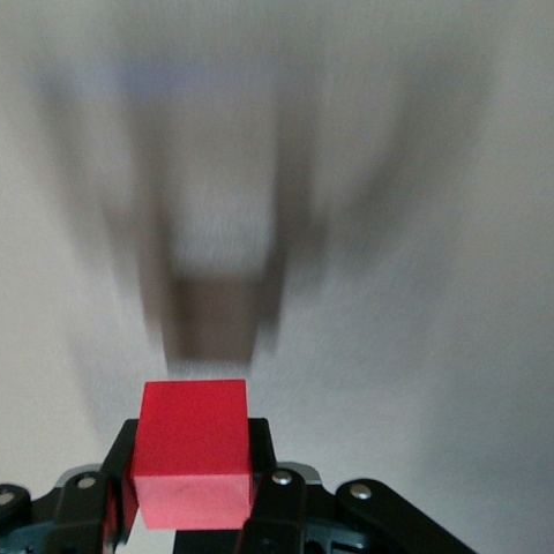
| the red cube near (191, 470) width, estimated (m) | 0.035 |
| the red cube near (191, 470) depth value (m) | 0.130 |
